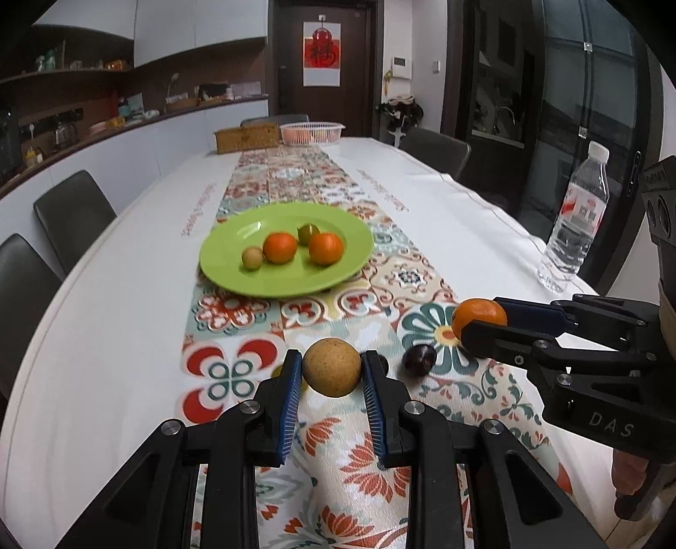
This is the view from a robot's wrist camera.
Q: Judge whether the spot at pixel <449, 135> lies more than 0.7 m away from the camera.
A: Yep
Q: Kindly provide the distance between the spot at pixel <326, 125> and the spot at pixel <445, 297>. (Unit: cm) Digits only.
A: 104.9
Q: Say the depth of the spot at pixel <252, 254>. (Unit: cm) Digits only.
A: 28.5
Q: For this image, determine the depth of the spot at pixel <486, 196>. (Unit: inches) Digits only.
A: 80.9
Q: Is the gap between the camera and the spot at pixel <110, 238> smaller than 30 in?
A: Yep
